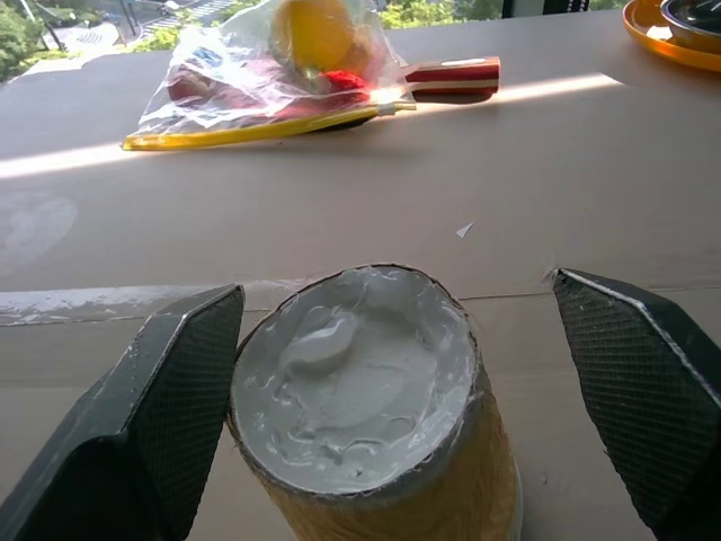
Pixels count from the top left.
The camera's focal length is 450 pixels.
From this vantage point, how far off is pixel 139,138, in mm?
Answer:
371
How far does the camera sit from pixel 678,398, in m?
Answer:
0.062
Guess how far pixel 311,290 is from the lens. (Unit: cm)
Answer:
10.6
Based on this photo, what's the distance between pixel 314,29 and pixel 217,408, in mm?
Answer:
366
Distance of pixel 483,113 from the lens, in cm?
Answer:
35.9
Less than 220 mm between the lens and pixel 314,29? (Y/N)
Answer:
N.
